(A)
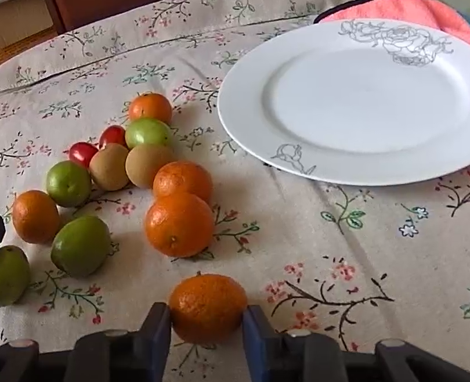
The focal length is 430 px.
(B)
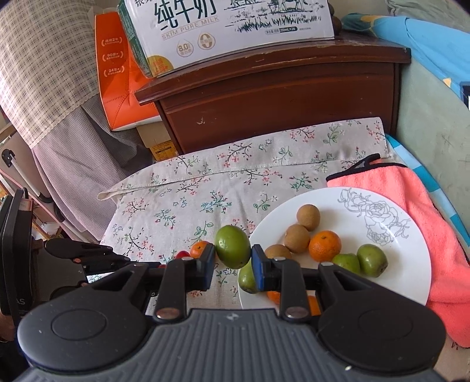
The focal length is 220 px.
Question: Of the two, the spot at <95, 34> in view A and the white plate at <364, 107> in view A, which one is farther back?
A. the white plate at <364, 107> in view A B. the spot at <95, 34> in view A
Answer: B

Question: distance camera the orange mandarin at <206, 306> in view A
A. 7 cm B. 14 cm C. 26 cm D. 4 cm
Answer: B

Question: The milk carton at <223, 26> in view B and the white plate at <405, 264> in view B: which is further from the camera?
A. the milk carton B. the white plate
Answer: A

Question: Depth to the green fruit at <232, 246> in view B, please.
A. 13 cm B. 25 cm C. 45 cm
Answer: A

